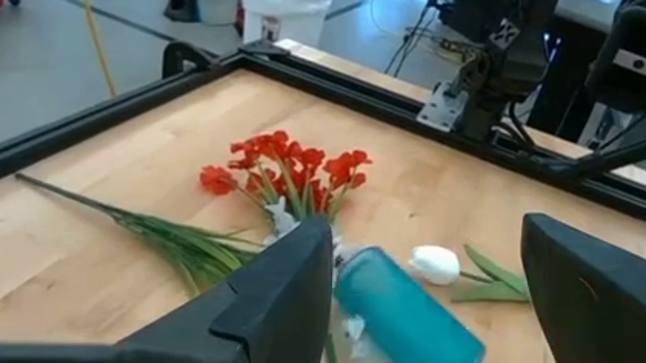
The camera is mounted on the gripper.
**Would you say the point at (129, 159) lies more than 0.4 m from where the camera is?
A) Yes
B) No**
A) Yes

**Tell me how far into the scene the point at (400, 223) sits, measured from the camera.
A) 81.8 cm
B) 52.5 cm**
B) 52.5 cm

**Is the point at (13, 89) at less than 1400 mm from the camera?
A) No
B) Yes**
A) No

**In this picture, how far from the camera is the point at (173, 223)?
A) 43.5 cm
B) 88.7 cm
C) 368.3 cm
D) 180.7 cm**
A) 43.5 cm

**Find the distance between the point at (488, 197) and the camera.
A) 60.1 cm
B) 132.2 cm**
A) 60.1 cm

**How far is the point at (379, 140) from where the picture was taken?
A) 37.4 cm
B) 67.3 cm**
B) 67.3 cm

